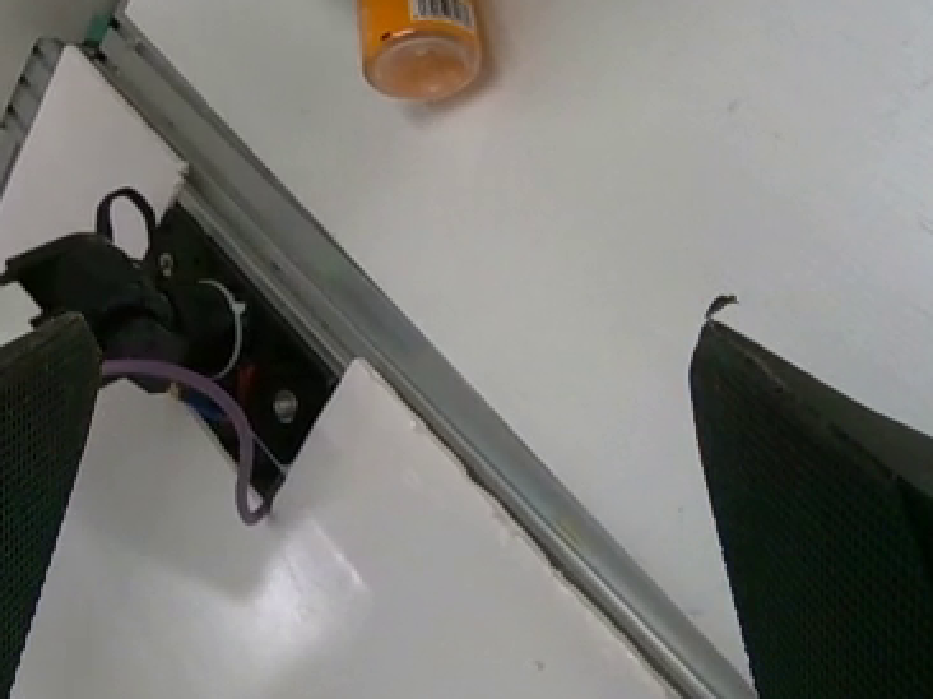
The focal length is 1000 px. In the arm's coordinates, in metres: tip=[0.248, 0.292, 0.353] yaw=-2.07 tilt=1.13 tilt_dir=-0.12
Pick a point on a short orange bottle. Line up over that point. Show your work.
Short orange bottle: at (424, 26)
Spot straight below the gripper: (920, 338)
Error right in the picture ~ -0.209 m
Error up in the picture ~ 0.153 m
Picture right, in the arm's axes = (cos(yaw), sin(yaw)) = (cos(-2.07), sin(-2.07)) = (-0.479, -0.878)
Picture up, in the arm's axes = (-sin(yaw), cos(yaw)) = (0.878, -0.479)
Move = error right * picture right + error up * picture up = -0.209 * (-0.479, -0.878) + 0.153 * (0.878, -0.479) = (0.234, 0.110) m
Target = tip + move = (0.248, 0.292) + (0.234, 0.110) = (0.482, 0.402) m
Length of the move = sqrt(0.234**2 + 0.110**2) = 0.259 m
Lined up already (within 0.02 m)? 0.259 >= 0.02, so no
